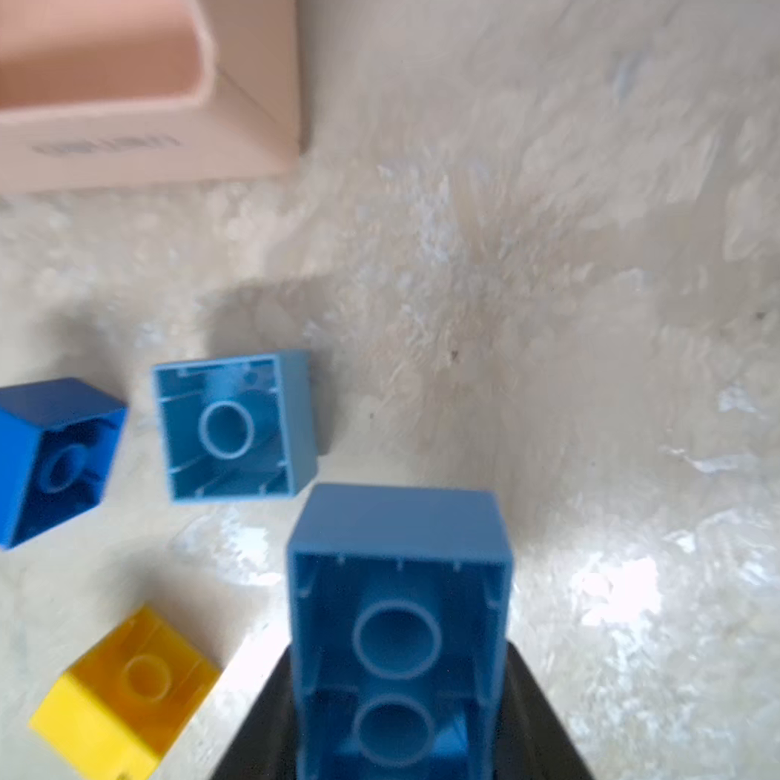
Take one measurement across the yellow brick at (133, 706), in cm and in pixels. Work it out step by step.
True size ≈ 3.1 cm
Edges: (78, 659), (174, 742)
Size in pixels = √((174 − 78)² + (742 − 659)²) = 127 px
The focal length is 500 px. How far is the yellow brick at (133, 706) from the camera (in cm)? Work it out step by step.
Distance = focal length × true size / size in pixels = 500 × 3.1 / 127 = 12.2 cm
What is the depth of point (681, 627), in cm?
13.2
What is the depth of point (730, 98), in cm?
11.4
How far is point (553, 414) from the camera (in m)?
0.129
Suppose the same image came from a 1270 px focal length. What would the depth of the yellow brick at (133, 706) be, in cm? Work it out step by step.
Distance = focal length × true size / size in pixels = 1270 × 3.1 / 127 = 31.0 cm
